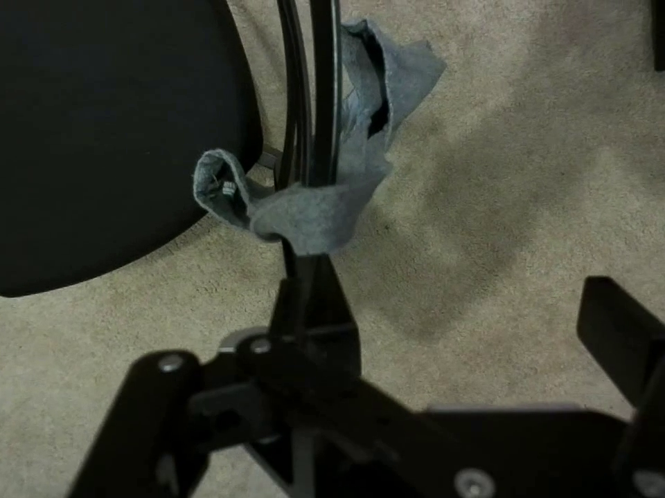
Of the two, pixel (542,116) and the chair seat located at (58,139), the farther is pixel (542,116).
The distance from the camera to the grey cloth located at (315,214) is 19 cm.
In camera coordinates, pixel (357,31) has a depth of 44 cm.
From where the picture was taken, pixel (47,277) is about 68 cm away.
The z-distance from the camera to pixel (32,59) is 57 cm.
